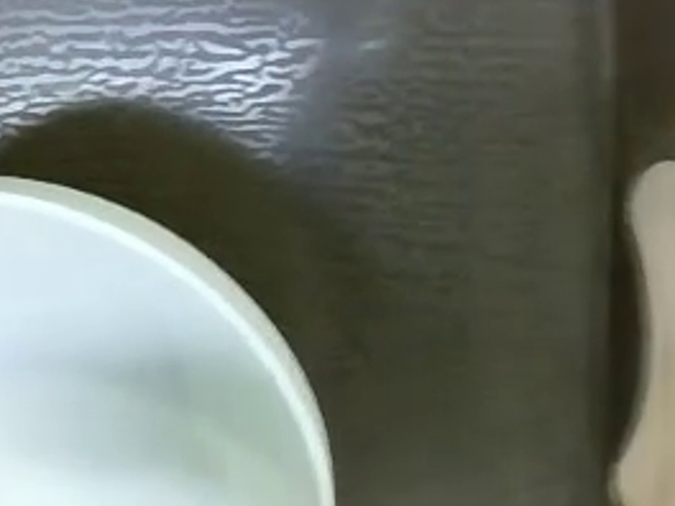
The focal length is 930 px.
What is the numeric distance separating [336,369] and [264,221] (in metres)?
0.04

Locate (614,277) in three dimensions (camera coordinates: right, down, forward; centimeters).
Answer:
(5.8, 0.5, 19.1)

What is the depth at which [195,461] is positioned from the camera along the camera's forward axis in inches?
6.79

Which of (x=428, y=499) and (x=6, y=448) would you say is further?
(x=428, y=499)

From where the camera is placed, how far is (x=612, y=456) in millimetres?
202

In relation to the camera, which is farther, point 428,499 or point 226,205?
point 428,499

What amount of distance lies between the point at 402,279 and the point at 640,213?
0.167ft

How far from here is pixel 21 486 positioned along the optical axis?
183mm

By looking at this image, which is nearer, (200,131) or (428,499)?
(200,131)

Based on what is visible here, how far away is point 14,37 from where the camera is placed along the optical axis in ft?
0.58

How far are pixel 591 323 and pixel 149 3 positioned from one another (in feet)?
0.37

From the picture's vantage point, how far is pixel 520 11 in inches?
6.91

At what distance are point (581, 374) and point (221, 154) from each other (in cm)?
9.0

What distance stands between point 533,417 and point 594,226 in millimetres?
45

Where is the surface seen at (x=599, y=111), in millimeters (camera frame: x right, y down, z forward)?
(52, -29, 181)

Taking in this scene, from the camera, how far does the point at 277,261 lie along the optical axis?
0.629ft

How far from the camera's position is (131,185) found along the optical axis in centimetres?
18.7

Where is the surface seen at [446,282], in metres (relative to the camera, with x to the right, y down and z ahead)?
(0.023, 0.006, 0.193)

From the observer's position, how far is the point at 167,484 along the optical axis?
0.579ft

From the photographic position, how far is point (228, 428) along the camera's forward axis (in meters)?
0.17
